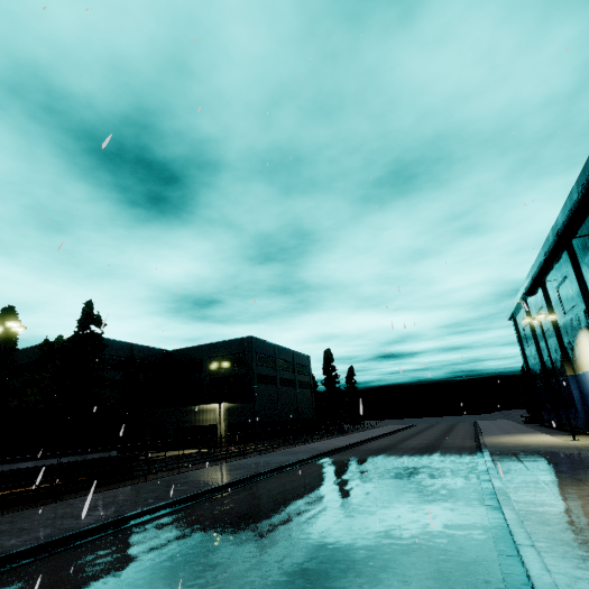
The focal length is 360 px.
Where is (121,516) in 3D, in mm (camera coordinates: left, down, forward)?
(5888, 7560, 11443)

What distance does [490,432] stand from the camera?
132 ft

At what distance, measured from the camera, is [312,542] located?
29.8ft

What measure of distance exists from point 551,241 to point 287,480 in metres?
27.9

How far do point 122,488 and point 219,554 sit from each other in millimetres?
11515

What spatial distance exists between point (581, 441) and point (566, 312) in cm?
1159

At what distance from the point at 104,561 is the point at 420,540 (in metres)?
7.86

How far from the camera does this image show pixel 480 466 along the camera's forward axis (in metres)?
19.3

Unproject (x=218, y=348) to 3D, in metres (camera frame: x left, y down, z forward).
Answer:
(12.33, 8.75, 55.74)

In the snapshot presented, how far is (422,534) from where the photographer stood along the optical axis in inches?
367

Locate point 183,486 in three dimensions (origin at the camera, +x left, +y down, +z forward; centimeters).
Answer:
(550, 945, 1682)

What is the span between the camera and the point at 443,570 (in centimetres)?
718

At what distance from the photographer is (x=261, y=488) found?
54.6 ft

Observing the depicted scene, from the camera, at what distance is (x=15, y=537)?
9653 mm

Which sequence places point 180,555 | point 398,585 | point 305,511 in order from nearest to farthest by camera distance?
1. point 398,585
2. point 180,555
3. point 305,511

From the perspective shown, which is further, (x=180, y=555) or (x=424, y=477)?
(x=424, y=477)

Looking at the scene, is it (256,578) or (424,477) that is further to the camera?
(424,477)

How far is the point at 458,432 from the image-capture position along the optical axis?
47365mm

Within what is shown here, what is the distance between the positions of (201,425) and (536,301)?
4218 centimetres

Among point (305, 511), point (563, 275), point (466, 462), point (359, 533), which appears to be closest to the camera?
point (359, 533)

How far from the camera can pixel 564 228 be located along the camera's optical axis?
83.2ft

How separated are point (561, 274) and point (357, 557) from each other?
33892 mm
